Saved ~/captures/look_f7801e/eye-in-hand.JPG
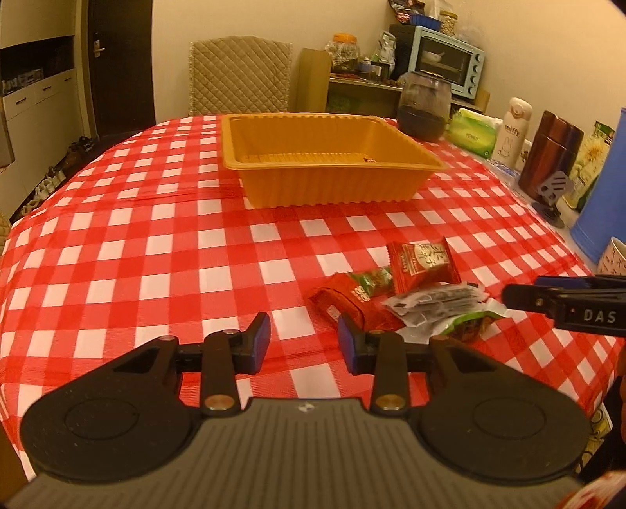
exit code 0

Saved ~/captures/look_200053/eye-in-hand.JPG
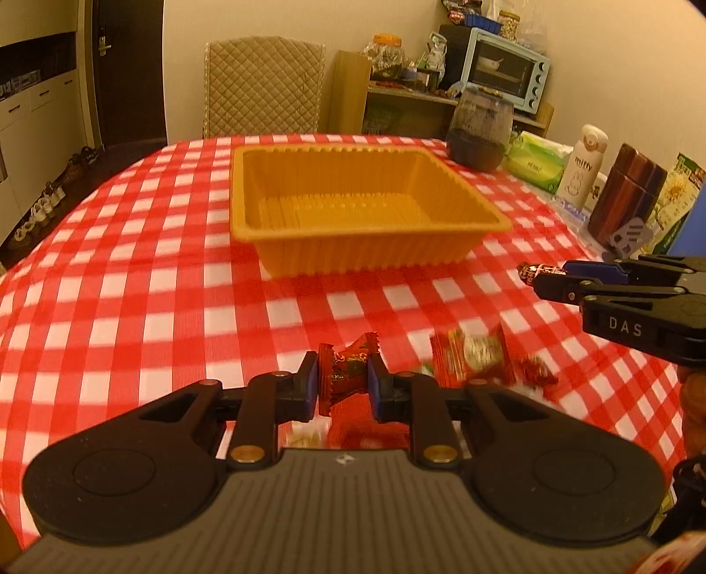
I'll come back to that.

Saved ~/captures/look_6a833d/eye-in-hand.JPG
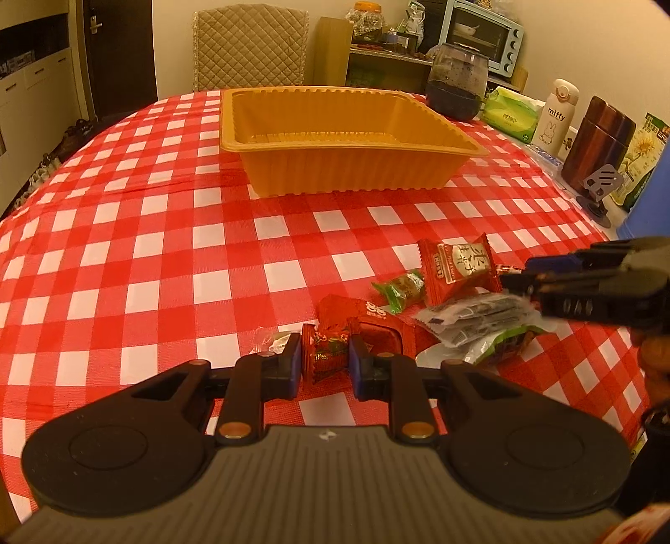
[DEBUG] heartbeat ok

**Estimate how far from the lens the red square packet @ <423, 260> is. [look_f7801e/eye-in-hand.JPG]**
About 9.3in.

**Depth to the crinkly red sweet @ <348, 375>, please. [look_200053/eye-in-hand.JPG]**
That's 5.4in.

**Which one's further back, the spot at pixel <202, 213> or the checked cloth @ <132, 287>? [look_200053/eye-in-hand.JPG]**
The spot at pixel <202, 213> sits farther back.

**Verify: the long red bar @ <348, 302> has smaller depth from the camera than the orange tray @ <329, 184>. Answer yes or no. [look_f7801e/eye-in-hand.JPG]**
yes

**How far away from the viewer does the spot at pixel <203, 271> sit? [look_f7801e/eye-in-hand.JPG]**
Somewhere near 9.7in.

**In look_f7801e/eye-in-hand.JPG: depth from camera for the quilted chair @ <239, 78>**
About 40.6in from the camera.

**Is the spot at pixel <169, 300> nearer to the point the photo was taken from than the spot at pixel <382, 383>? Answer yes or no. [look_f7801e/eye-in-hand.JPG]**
no

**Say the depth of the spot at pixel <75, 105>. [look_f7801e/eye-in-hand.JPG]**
I'd say 75.1in.

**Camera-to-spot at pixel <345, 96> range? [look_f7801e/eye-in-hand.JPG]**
Approximately 54.5in.

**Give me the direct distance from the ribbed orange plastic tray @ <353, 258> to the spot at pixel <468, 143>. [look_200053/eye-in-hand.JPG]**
Somewhere around 16.8in.

